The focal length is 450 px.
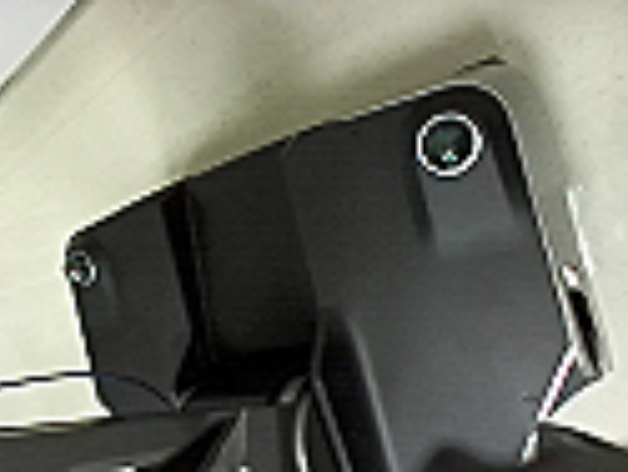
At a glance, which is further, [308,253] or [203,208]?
[203,208]

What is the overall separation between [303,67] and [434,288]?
0.459 m

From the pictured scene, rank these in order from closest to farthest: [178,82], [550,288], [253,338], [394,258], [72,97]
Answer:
[550,288]
[394,258]
[253,338]
[178,82]
[72,97]

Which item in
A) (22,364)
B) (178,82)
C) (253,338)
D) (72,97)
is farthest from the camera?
(22,364)

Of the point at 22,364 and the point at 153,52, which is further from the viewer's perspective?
the point at 22,364

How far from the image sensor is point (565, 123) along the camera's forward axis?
0.585m

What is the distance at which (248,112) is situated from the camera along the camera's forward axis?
31.10 inches

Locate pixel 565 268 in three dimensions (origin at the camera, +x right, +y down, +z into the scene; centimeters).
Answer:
(22.2, 2.9, 39.8)

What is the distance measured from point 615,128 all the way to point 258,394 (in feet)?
1.751

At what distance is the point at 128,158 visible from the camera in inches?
37.58

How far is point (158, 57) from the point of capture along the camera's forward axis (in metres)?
0.854

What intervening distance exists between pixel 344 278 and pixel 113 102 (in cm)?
72.3

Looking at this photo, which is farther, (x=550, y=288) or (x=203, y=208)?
(x=203, y=208)

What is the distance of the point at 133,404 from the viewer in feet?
2.141

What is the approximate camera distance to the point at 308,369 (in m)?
0.462

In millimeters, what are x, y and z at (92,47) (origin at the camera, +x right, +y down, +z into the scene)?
(-449, -384, 928)

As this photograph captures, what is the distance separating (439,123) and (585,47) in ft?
1.021

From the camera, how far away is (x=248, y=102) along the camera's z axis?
78.5cm

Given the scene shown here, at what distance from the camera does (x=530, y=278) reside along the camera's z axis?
0.380m

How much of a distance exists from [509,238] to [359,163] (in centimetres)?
15.4

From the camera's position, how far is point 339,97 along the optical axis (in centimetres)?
71.0

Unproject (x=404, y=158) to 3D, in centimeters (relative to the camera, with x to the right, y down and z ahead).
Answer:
(8.4, -7.2, 41.9)

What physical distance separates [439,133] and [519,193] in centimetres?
8.4
